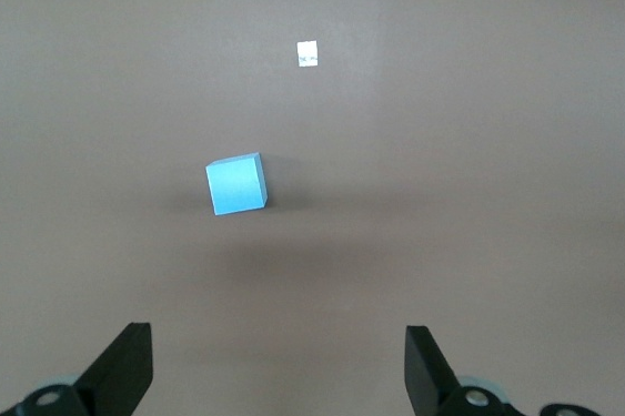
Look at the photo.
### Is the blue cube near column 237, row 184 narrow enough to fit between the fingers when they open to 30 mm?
No

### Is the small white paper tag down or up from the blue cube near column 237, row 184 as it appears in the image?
Up

